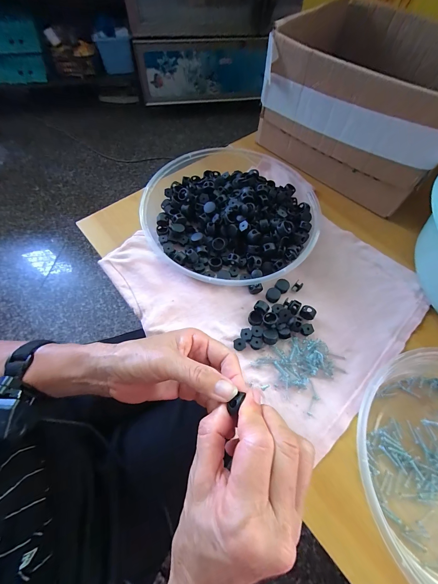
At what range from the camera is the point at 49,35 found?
1.08 m

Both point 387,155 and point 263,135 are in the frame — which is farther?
point 263,135

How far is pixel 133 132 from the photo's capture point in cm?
127.6

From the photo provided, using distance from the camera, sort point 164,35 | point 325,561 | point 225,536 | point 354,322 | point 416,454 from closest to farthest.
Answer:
point 225,536 < point 416,454 < point 354,322 < point 325,561 < point 164,35

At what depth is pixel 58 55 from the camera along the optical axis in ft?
3.65

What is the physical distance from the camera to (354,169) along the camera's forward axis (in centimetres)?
35.1

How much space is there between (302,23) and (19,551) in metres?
0.71

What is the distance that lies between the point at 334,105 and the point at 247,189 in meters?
0.16

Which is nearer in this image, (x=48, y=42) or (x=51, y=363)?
(x=51, y=363)

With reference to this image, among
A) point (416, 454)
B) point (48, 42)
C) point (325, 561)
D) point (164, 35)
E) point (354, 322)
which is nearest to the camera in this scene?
point (416, 454)

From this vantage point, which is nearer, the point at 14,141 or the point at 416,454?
the point at 416,454

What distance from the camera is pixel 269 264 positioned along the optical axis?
0.30m

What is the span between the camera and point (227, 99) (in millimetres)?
1267

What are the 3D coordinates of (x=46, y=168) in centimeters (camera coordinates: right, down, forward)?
(-79.4, -56.7, 111.8)

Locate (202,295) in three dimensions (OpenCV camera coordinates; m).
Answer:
(-0.021, 0.004, 0.305)

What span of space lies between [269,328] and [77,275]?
0.86 metres

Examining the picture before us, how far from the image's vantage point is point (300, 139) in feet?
1.26

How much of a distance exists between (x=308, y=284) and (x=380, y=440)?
0.18 m

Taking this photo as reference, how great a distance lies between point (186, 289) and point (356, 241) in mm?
252

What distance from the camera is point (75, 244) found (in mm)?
952

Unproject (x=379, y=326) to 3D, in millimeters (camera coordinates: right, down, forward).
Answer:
(193, 41, 292)

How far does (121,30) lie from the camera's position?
105.1cm

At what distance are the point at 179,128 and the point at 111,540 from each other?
160.6 centimetres
